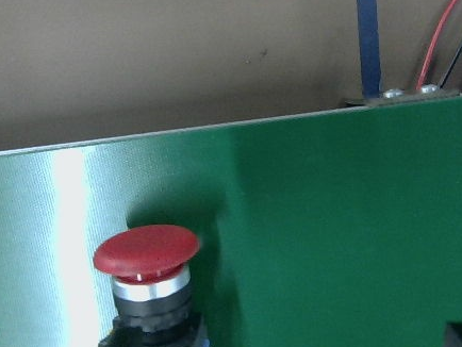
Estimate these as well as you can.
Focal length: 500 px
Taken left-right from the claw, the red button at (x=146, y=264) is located 51mm left.
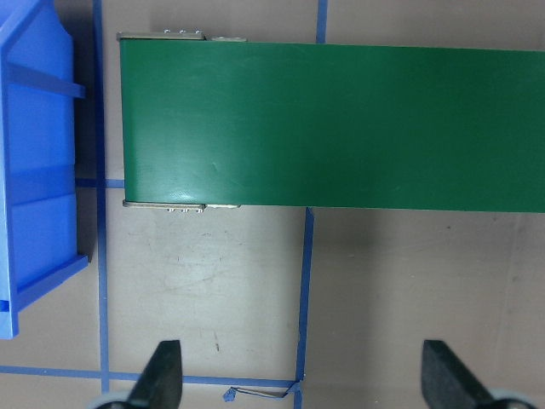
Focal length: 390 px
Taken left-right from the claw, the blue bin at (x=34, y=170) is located 237mm left.
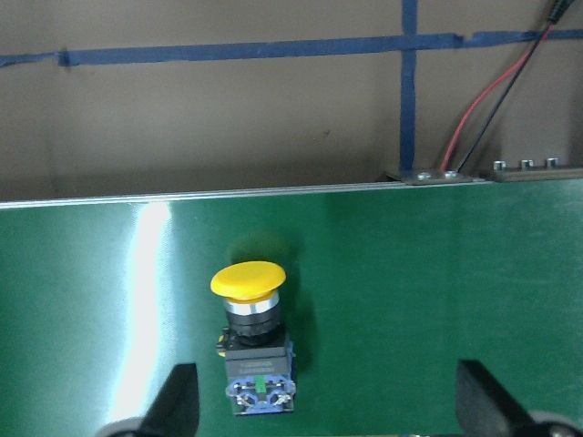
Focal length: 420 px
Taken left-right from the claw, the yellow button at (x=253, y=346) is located 33mm left.
